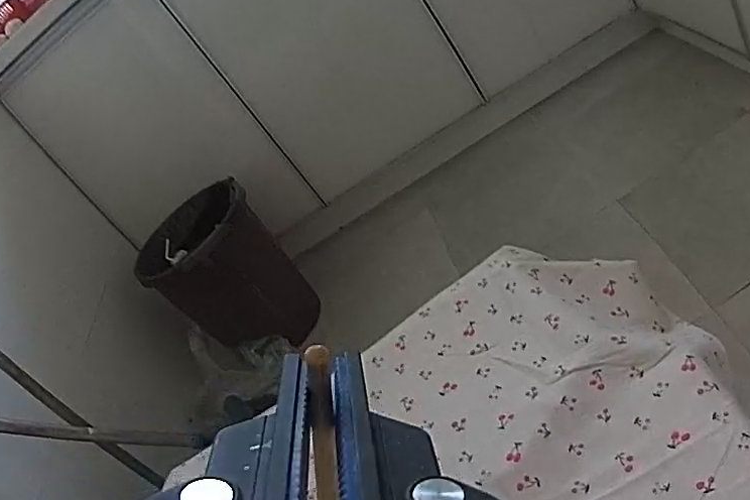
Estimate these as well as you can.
(1) How wide should I open the fingers to get around the dark bin?
(1) 10.5 centimetres (2) 21.1 centimetres
Solution: (2) 21.1 centimetres
